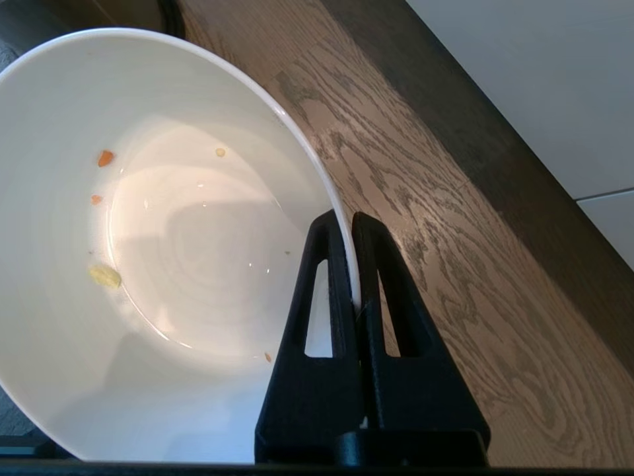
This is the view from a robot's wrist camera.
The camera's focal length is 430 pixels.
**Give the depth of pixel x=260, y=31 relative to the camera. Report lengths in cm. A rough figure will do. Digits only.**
65

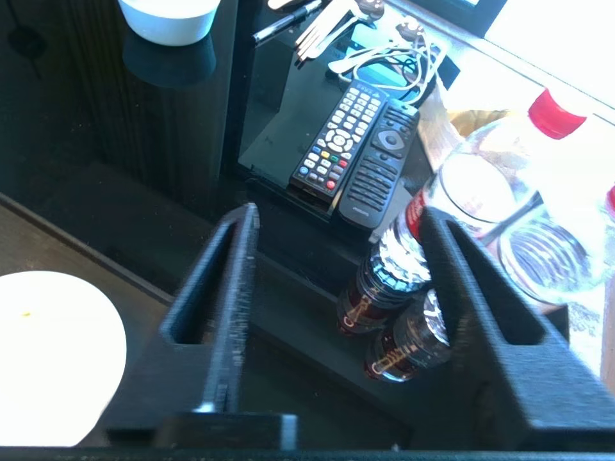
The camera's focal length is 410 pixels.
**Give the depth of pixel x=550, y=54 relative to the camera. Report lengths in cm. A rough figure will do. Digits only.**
156

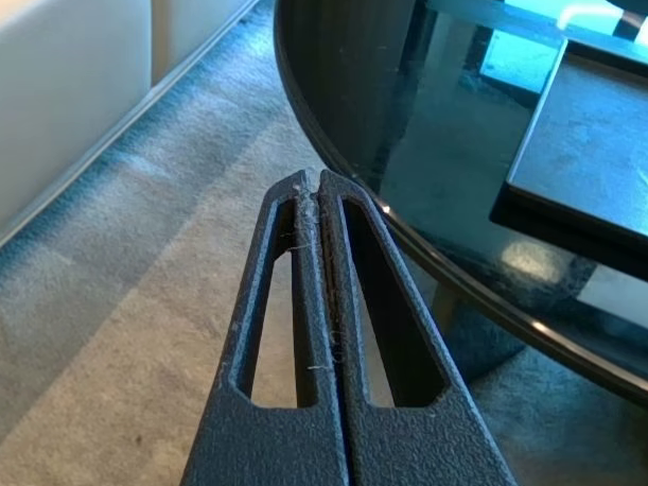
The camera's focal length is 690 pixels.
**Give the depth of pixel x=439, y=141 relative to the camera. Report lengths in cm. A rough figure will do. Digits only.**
60

